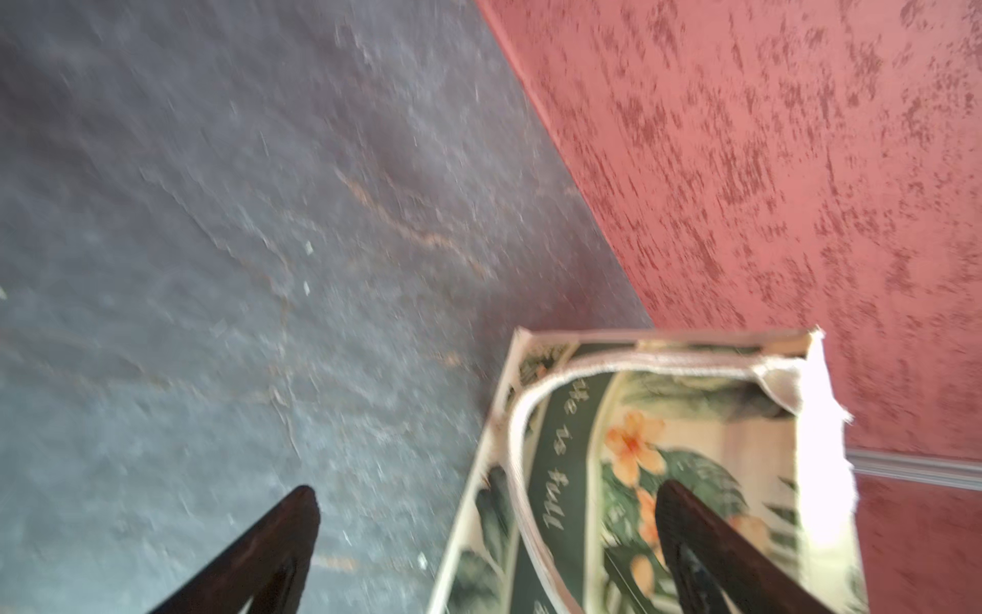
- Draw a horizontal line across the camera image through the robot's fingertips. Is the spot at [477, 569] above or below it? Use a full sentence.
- The spot at [477, 569] appears below the robot's fingertips in the camera image.
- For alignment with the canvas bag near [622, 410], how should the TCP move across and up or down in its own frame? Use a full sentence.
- The sideways and vertical offset from the gripper's axis to the canvas bag near [622, 410] is 92 mm to the right and 80 mm down.
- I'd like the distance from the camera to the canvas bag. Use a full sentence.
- The canvas bag appears at a camera distance of 236 mm.
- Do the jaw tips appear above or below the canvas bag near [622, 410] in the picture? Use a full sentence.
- In the picture, the jaw tips are below the canvas bag near [622, 410].
